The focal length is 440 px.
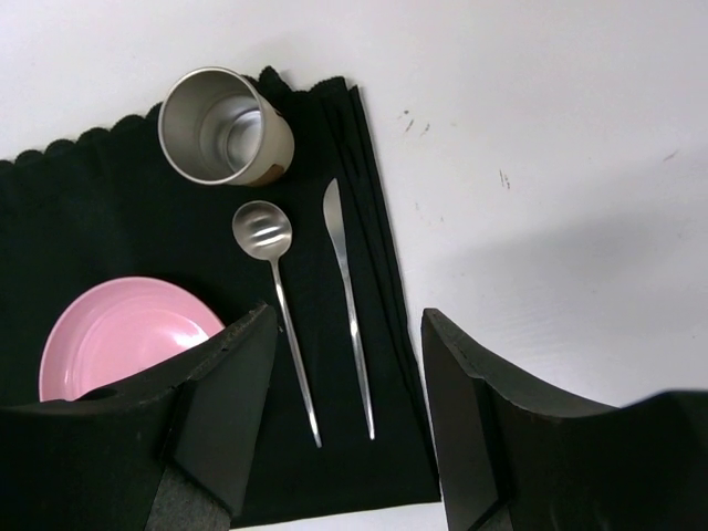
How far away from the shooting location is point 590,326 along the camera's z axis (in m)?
0.33

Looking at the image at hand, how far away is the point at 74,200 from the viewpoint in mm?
403

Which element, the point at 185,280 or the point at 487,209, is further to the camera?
the point at 185,280

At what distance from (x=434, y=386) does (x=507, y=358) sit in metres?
0.24

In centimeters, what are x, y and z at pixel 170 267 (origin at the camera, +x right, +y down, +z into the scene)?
(-17.3, 0.4, 38.7)

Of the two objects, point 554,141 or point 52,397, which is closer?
point 554,141

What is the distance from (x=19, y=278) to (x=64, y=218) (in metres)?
0.08

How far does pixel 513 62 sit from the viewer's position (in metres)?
0.34

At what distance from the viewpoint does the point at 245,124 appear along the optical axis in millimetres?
367

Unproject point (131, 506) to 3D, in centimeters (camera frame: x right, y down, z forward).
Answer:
(-3.5, 3.7, 6.4)

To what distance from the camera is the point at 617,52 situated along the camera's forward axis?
0.33m

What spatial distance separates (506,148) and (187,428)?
322 millimetres

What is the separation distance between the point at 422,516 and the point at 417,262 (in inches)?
8.23

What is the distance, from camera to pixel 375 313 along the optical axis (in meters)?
0.35

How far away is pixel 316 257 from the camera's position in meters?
0.36

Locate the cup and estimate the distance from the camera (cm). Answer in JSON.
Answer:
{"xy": [227, 126], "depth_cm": 36.3}

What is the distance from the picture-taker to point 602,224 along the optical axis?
0.33 metres
